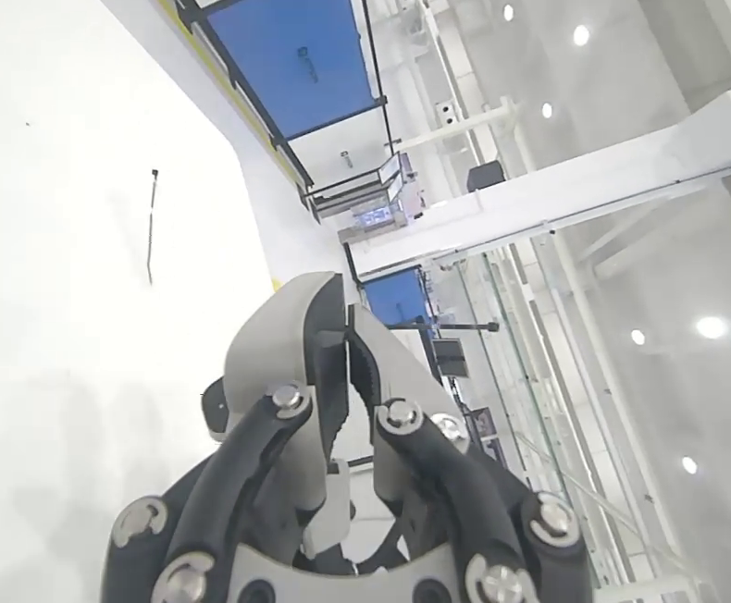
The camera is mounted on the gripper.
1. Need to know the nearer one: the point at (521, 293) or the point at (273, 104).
point at (273, 104)
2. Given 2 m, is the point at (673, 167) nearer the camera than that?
No
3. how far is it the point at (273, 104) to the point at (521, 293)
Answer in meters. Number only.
3.69
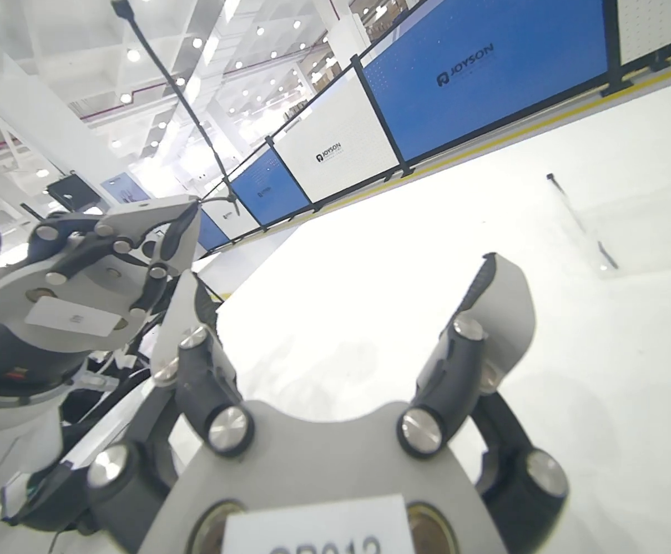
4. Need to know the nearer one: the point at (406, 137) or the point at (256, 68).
point at (406, 137)
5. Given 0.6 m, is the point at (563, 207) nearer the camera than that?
Yes
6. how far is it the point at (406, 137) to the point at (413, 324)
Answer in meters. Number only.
2.41
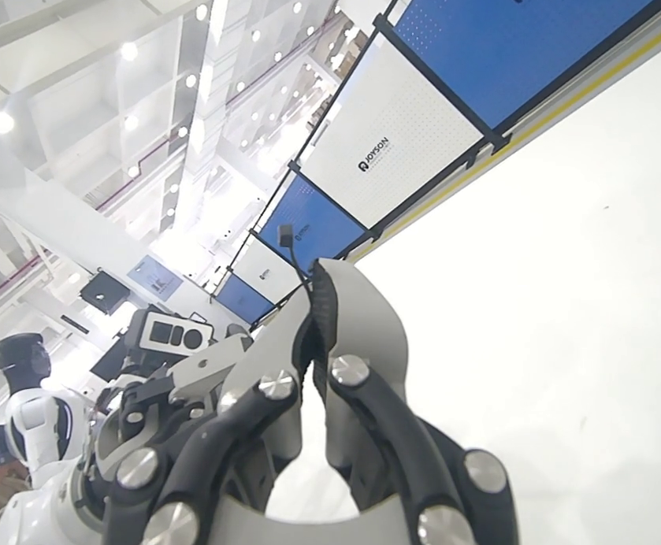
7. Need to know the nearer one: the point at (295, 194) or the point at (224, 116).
point at (295, 194)
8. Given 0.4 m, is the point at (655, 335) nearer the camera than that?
Yes
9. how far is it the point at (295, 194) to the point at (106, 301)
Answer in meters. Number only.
3.63
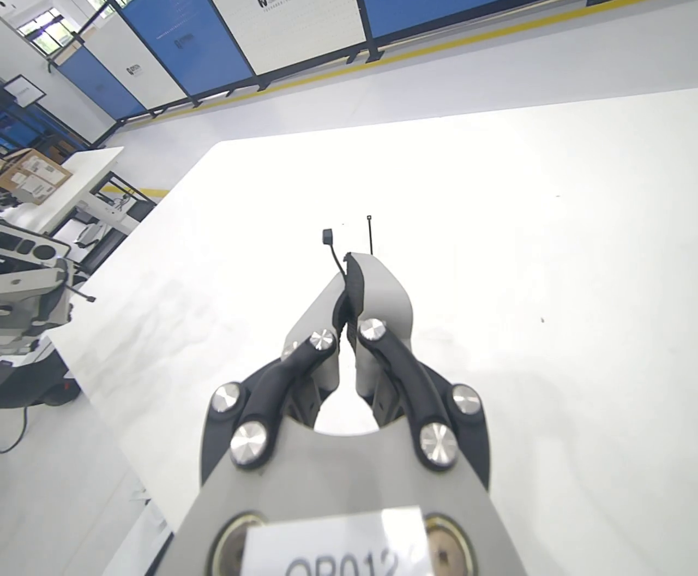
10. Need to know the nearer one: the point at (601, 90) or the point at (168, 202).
point at (168, 202)
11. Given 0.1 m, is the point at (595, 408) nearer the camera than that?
No
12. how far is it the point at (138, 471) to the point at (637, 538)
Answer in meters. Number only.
0.41
